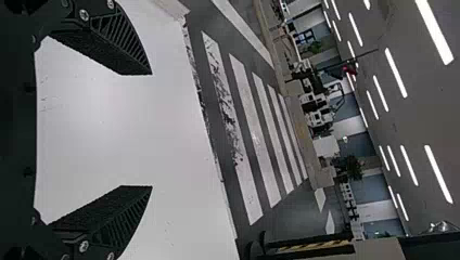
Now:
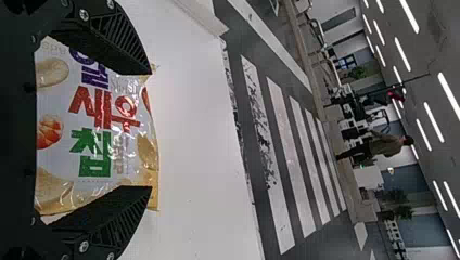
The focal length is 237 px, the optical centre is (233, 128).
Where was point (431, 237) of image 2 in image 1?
[376, 194]
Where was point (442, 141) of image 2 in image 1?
[387, 110]
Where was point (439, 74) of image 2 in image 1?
[386, 49]
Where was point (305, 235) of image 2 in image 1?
[272, 205]
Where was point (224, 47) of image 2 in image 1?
[183, 23]
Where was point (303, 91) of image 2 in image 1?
[265, 66]
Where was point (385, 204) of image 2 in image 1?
[341, 169]
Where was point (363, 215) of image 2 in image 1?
[322, 181]
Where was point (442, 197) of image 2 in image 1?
[385, 159]
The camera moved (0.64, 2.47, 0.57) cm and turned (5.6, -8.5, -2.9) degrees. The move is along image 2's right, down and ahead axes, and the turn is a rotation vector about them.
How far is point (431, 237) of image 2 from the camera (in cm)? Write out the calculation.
Match in image 1: (376, 194)
Lens distortion: small
Without the rotation = (376, 194) rotated by (-5.6, 8.5, 2.9) degrees = (431, 238)
Shift in y = 238 − 237 = 1 px, too small to triangulate
Depth by eye ≈ 1116.3 cm
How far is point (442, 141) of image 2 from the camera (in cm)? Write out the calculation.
Match in image 1: (387, 110)
Lens distortion: small
Without the rotation = (387, 110) rotated by (-5.6, 8.5, 2.9) degrees = (443, 142)
Shift in x = 443 − 442 = 1 px, too small to triangulate
Depth by eye ≈ 678.4 cm
